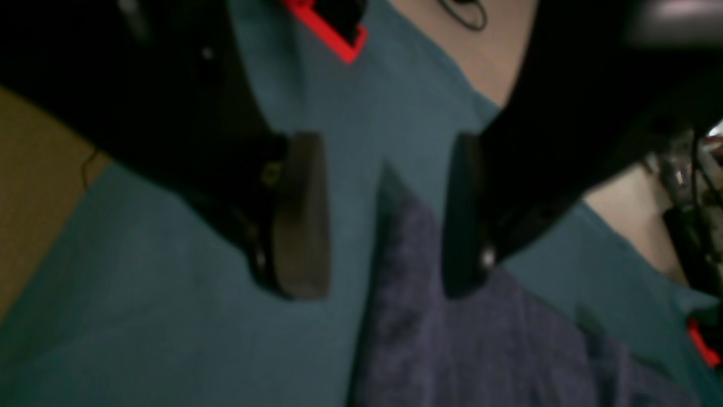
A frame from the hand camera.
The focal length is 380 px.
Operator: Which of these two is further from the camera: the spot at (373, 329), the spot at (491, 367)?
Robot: the spot at (491, 367)
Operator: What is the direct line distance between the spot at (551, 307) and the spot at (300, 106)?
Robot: 0.226 meters
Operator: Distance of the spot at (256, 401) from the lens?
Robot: 0.127 meters
